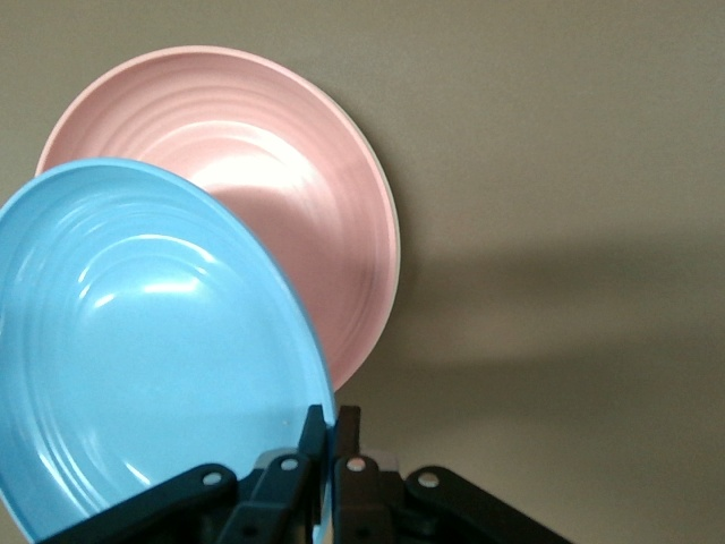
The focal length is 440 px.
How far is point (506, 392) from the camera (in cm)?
24.9
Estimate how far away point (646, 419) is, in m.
0.239
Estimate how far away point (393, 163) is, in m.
0.239
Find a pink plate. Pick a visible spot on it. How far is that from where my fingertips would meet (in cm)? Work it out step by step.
Where the fingertips would meet: pixel (336, 433), depth ≈ 16.4 cm
Pink plate: pixel (295, 217), depth ≈ 24.5 cm
Forward = object depth - fingertip depth = 24.5 - 16.4 = 8.1 cm
Right of the fingertips ≈ -2.8 cm
Down from the fingertips ≈ -9.1 cm
Straight-line distance = sqrt(forward^2 + right^2 + down^2) = sqrt(8.1^2 + (-2.8)^2 + (-9.1)^2) = 12.5 cm
